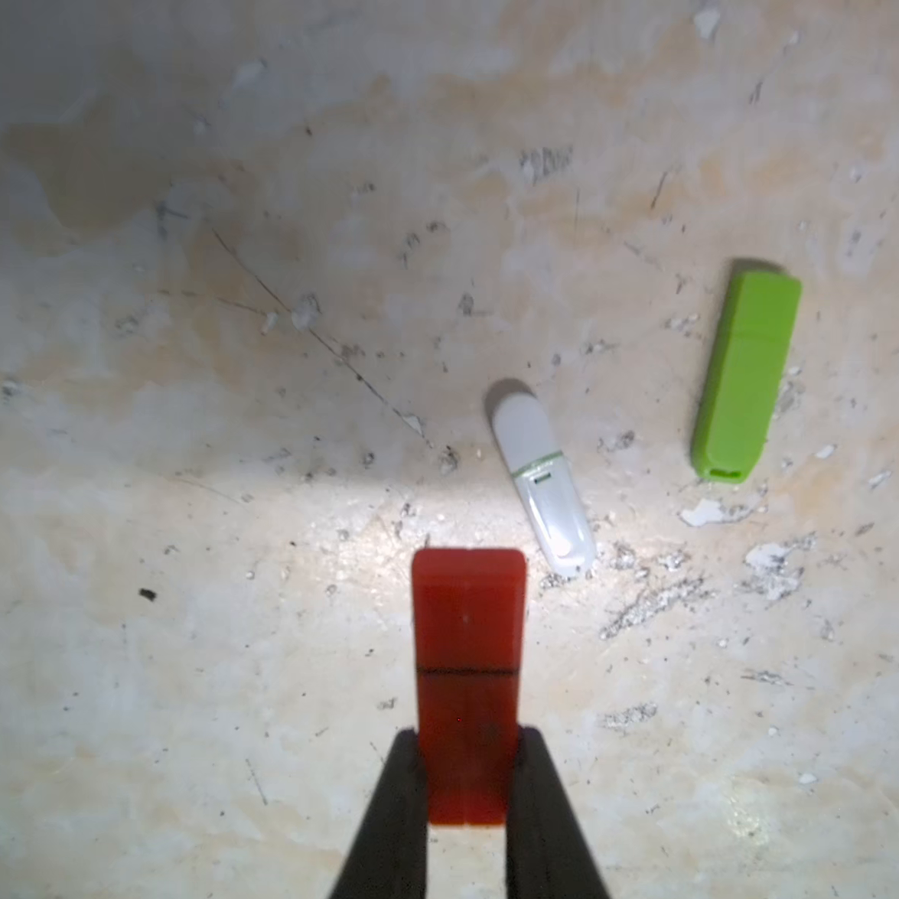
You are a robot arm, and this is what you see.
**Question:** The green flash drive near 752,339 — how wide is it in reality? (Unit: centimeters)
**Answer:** Something like 2.1 centimeters.

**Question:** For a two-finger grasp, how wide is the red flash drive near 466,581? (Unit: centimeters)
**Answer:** Looks like 1.4 centimeters.

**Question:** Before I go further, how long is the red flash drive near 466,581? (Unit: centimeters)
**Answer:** Roughly 3.9 centimeters.

